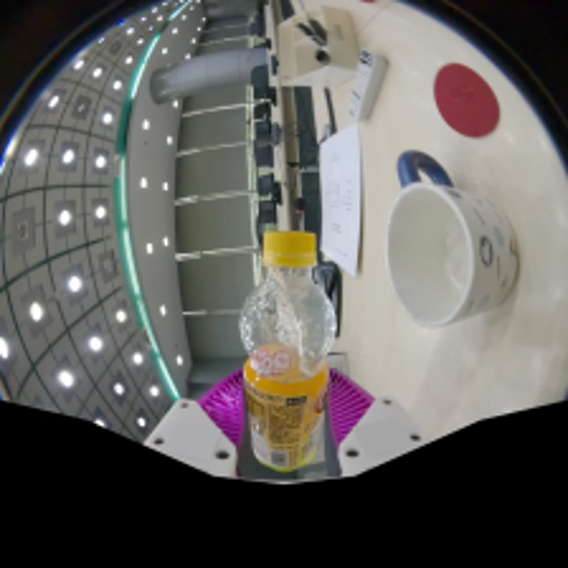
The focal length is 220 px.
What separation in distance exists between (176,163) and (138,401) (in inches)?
209.34

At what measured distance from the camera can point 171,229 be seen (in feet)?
14.857

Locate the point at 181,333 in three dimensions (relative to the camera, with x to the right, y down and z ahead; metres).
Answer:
(-2.411, 1.173, 4.703)

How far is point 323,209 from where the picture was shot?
54.8 centimetres

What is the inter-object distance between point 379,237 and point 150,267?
13.617 ft

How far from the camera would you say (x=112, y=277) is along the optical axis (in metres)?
2.334

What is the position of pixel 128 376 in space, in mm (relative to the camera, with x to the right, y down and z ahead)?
(-2205, 1316, 2314)

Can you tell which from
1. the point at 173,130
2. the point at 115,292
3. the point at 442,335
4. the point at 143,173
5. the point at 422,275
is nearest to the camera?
the point at 422,275

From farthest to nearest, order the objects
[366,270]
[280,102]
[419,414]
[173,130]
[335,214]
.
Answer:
[173,130] > [280,102] > [335,214] > [366,270] > [419,414]

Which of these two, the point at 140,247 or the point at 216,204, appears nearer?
the point at 140,247

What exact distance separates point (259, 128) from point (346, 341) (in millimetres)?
5355

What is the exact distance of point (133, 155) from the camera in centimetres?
255.1

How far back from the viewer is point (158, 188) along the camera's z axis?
3753 millimetres

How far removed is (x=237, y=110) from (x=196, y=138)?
1.346m

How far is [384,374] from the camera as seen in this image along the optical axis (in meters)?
0.324

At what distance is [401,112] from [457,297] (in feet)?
0.745

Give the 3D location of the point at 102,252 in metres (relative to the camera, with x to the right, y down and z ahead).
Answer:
(-2.330, -0.397, 2.085)

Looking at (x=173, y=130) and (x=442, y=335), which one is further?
(x=173, y=130)

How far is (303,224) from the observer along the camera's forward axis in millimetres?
1651

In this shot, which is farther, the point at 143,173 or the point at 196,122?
the point at 196,122

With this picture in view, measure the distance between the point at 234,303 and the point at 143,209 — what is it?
301.3cm

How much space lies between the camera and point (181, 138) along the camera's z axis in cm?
443.2

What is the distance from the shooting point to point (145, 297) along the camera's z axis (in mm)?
3257
